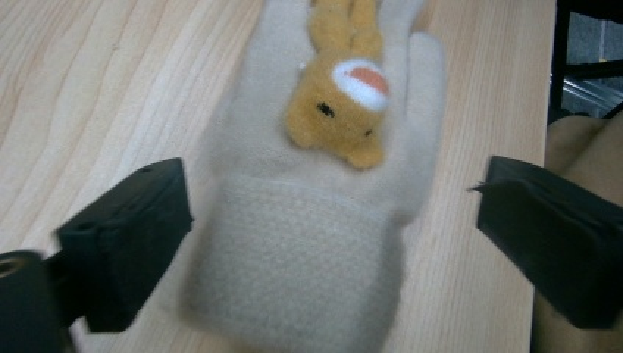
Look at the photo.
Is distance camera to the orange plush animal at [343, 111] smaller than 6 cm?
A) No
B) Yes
A
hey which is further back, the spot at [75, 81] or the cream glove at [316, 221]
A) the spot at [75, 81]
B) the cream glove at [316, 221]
A
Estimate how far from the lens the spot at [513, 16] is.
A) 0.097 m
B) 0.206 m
B
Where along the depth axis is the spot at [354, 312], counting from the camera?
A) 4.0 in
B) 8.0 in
A
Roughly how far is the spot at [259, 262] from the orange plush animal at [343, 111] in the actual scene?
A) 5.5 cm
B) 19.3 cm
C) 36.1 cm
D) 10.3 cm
A
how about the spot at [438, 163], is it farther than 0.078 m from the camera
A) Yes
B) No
A
